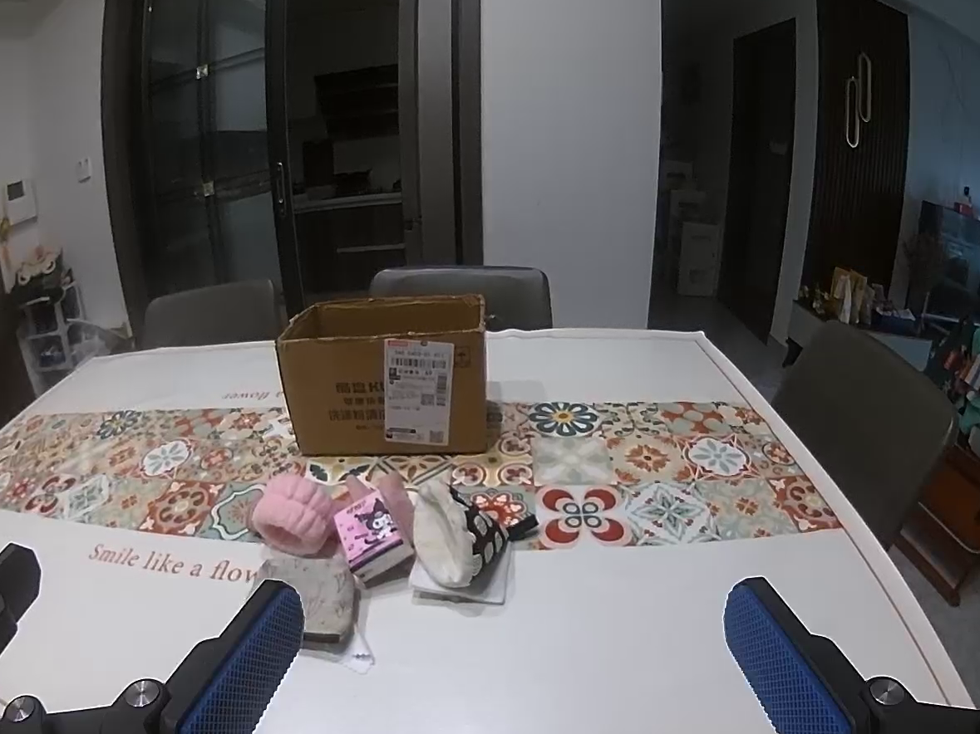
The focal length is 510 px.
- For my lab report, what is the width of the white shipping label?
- 2.8 inches
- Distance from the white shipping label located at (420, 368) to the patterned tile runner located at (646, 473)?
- 10.7 inches
